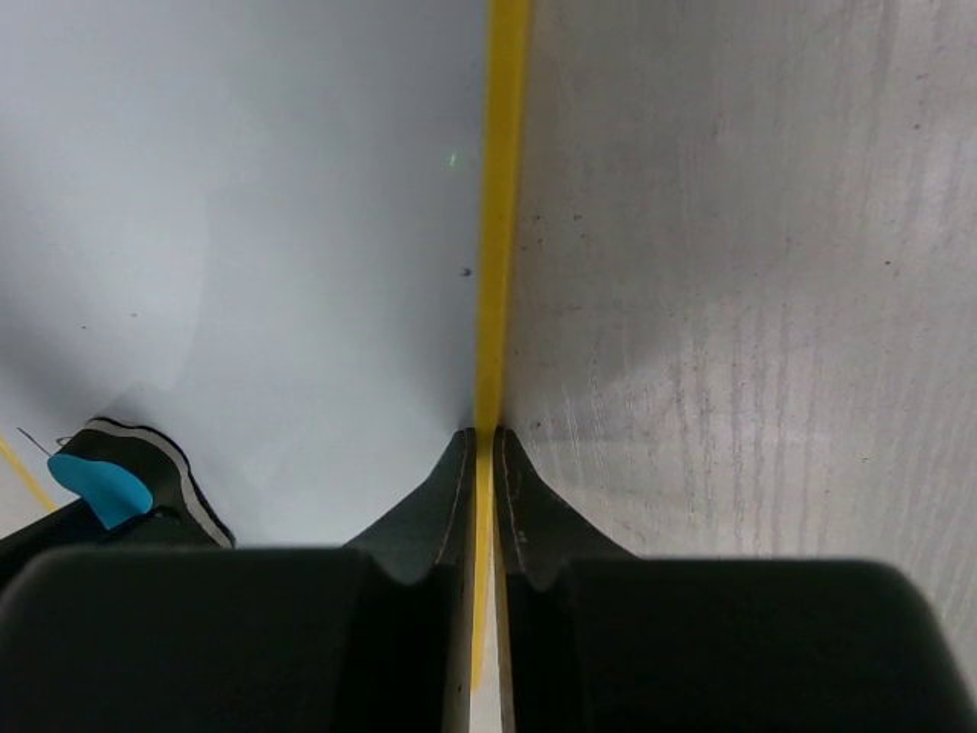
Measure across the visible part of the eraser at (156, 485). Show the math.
True span ~ 3.0 cm
Edges: (118, 524), (185, 457)
Span in the image = sqrt((185 - 118)**2 + (524 - 457)**2) = 95 px
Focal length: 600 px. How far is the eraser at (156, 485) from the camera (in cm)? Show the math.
Distance = focal length * true span / span in the image = 600 * 3.0 / 95 = 18.9 cm
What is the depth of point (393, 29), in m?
0.10
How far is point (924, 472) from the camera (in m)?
0.12
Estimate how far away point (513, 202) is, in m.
0.11
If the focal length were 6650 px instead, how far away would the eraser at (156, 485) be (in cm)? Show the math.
Distance = focal length * true span / span in the image = 6650 * 3.0 / 95 = 210.0 cm
